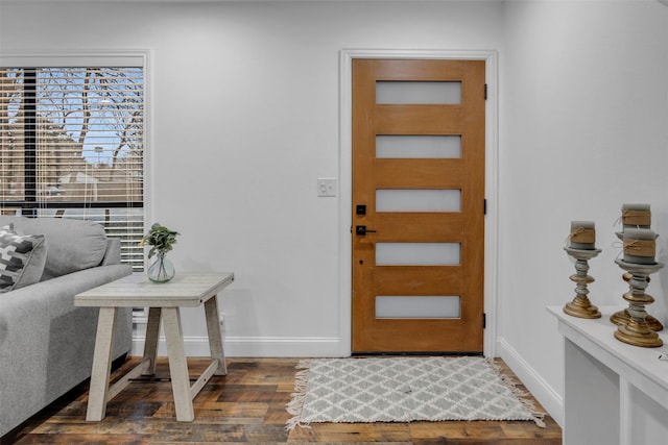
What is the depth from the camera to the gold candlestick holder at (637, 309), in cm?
117.5
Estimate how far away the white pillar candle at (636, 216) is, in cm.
126.9
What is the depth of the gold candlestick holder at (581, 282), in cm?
143.8
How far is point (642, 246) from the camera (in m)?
1.180
